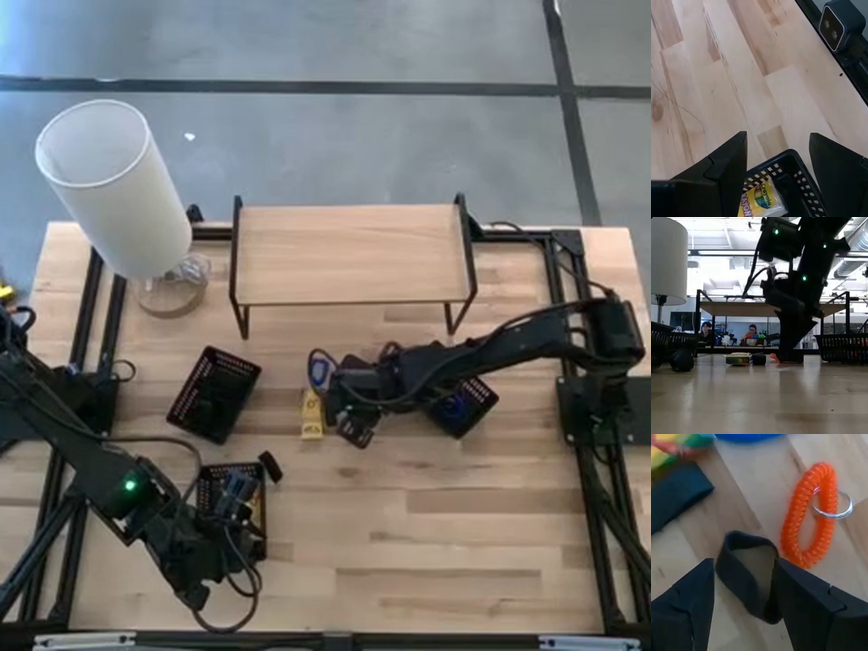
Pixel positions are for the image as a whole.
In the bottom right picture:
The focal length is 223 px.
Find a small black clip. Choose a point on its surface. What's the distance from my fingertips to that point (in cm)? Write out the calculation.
Where the fingertips would meet: pixel (749, 565), depth ≈ 10.9 cm
Small black clip: pixel (748, 575), depth ≈ 12.1 cm
Ahead = object depth - fingertip depth = 12.1 - 10.9 = 1.2 cm
Right of the fingertips ≈ 0.1 cm
Down from the fingertips ≈ 0.8 cm
Total distance = sqrt(ahead^2 + right^2 + down^2) = sqrt(1.2^2 + 0.1^2 + 0.8^2) = 1.4 cm
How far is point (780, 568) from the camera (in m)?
0.094
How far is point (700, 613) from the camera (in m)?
0.069
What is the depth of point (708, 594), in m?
0.083
